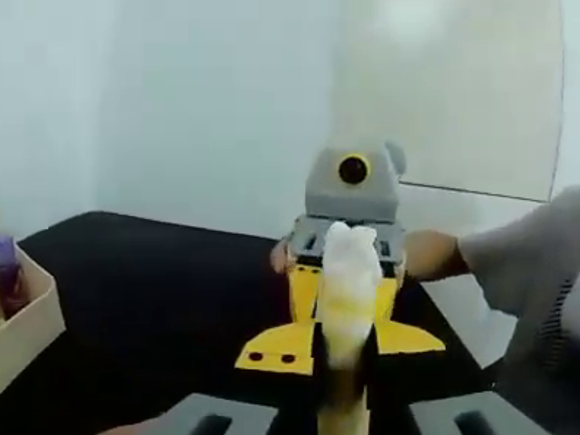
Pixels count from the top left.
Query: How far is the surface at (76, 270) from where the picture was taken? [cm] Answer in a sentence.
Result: In this image, the depth of the surface at (76, 270) is roughly 37.3 centimeters.
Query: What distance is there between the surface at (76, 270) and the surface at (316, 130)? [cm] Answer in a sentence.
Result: The surface at (76, 270) and the surface at (316, 130) are 47.7 centimeters apart.
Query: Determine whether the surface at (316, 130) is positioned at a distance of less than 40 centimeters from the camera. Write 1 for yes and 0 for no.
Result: 0
